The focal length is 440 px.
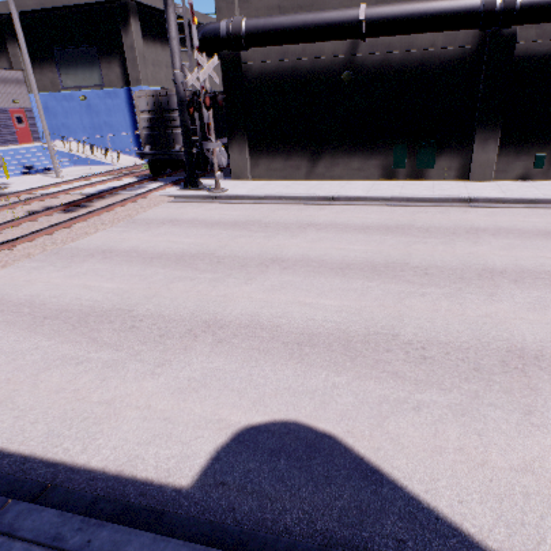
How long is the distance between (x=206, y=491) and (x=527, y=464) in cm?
331

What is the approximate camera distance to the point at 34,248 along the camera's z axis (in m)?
13.0

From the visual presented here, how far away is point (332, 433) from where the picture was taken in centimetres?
482

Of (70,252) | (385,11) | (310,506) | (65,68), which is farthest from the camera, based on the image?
(65,68)

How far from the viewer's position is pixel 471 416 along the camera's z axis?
4.96 meters

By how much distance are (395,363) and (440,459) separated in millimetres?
1948

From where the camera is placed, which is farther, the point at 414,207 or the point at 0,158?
the point at 0,158

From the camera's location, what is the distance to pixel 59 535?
3397 millimetres

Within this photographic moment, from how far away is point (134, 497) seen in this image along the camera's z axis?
4.09 metres

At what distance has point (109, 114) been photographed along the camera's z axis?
3588 centimetres

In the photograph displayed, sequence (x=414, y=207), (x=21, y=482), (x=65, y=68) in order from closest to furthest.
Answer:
1. (x=21, y=482)
2. (x=414, y=207)
3. (x=65, y=68)

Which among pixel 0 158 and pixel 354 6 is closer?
pixel 354 6

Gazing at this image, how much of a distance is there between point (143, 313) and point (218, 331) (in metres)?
1.78

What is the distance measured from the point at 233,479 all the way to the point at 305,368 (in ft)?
7.47

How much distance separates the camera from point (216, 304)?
28.3ft

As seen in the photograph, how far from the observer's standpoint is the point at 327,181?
21.1m

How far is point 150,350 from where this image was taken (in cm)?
696

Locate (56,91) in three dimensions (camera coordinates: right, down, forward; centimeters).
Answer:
(-1689, -1380, 3662)

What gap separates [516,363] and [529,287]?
323 cm

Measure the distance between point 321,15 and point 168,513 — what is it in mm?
18778

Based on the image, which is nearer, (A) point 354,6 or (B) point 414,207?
(B) point 414,207

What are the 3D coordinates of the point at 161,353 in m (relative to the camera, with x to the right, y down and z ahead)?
(-1.81, 1.27, 6.86)

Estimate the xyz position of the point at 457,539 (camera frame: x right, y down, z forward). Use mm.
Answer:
(1579, 2286, 3432)
